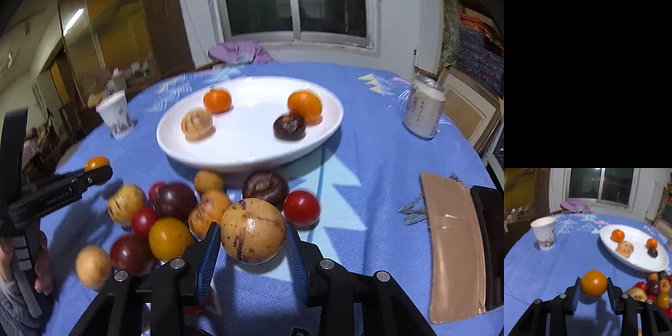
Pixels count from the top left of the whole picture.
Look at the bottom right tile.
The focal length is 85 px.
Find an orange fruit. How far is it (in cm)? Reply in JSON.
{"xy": [593, 283], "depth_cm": 10.0}
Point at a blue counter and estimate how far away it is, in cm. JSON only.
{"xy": [553, 265], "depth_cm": 18.7}
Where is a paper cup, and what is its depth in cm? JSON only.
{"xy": [545, 233], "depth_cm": 18.8}
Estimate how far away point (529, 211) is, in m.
0.79
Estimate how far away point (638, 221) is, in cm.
56.6
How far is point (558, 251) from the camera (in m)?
0.23
